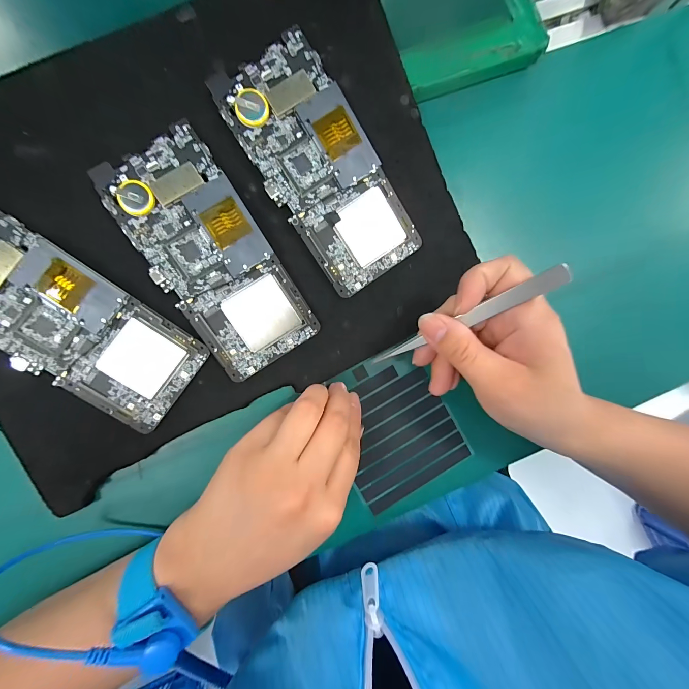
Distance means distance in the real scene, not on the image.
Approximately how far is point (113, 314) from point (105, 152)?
0.097m

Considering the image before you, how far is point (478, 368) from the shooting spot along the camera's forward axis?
0.556 ft

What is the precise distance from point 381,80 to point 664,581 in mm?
344

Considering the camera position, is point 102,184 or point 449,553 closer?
point 102,184

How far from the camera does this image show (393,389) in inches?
9.22

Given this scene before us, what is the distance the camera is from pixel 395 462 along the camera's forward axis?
0.779 ft

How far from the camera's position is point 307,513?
0.153 metres

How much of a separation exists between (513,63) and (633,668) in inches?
14.61

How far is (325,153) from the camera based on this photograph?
0.197 m

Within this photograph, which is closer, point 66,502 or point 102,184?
point 102,184

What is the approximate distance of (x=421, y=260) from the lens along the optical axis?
22.4 cm

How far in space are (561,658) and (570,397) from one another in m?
0.128

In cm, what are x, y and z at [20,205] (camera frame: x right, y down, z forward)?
(-19.5, -8.4, 18.1)

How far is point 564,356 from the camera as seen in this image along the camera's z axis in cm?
16.1

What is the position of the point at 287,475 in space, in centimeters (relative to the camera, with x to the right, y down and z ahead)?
(-3.0, 7.0, 15.9)

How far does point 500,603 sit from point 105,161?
13.76 inches

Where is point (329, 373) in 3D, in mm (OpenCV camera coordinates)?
(-12, 21, 224)

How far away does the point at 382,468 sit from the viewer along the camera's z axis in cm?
23.5

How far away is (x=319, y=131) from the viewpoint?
193 mm

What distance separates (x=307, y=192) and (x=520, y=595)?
10.98 inches
